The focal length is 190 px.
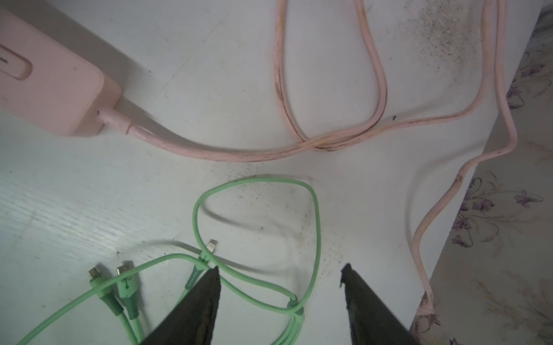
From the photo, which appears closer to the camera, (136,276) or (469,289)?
(136,276)

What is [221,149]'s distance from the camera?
16.6cm

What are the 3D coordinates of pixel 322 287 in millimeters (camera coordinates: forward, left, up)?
(207, -47, -116)

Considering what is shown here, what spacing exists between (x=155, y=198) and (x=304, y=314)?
0.177 m

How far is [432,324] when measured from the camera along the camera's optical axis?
0.296m

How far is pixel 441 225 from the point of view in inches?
9.97

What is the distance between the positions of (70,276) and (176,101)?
0.467 ft

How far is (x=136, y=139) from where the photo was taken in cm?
14.6

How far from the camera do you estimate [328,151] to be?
0.197 meters

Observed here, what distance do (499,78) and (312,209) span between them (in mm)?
316

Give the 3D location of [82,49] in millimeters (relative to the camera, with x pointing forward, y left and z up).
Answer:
(133, 135, 78)

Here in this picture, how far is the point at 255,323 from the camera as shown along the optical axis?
187 millimetres

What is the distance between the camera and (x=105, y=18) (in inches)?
5.31

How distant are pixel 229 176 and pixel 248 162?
21 millimetres

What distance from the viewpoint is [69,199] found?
0.450ft

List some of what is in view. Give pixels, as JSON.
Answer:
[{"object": "green multi-plug cable", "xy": [314, 209]}]

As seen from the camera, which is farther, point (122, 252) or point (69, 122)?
point (122, 252)

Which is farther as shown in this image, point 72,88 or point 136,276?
point 136,276
